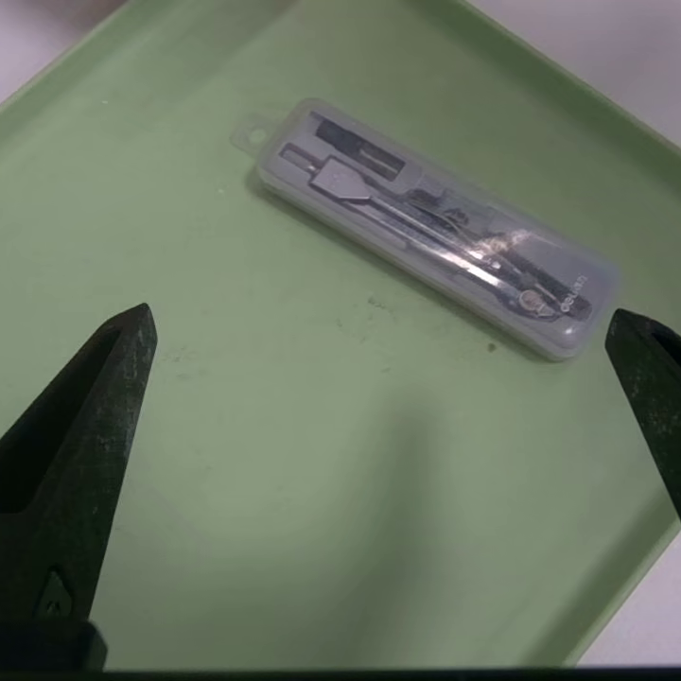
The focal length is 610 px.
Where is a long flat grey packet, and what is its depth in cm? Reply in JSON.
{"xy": [434, 228], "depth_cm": 20.4}
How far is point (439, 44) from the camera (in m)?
0.239
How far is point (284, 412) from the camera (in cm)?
20.1
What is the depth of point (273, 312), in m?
0.211
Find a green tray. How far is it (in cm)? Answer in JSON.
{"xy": [12, 283], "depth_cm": 21.9}
